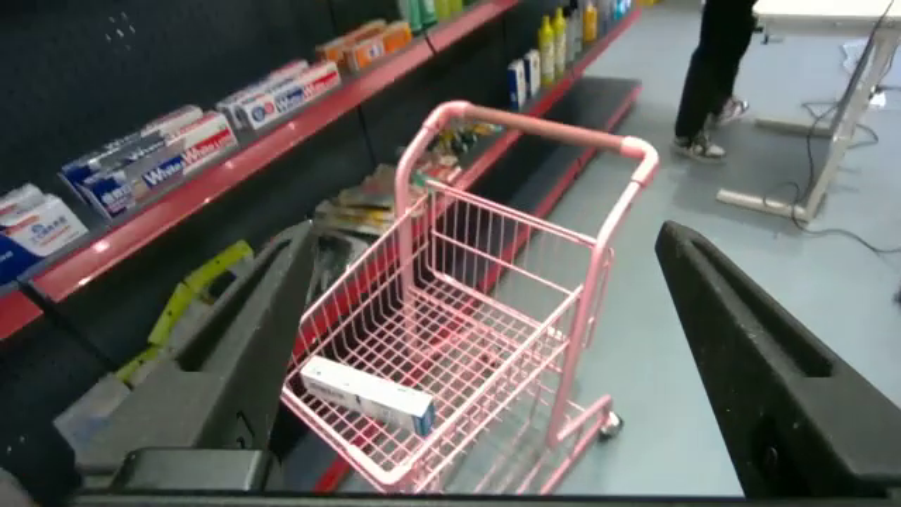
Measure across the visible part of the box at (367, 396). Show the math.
True size ~ 5.7 cm
Edge pixels: (362, 413), (374, 377)
Apparent size = sqrt((374 - 362)**2 + (413 - 377)**2) = 38 px
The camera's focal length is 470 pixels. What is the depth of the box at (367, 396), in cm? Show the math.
Depth = focal length * true size / apparent size = 470 * 5.7 / 38 = 70.5 cm
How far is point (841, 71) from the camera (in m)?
2.409
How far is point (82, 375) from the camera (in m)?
0.988
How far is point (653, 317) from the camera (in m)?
1.476
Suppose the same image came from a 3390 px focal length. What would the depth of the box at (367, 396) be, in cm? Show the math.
Depth = focal length * true size / apparent size = 3390 * 5.7 / 38 = 508.5 cm
